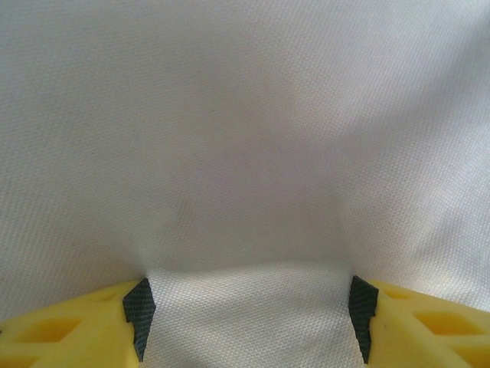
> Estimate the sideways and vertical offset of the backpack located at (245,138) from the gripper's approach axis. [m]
Left: 0.002 m, up: 0.045 m
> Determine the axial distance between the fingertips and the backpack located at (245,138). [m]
Approximately 0.016 m
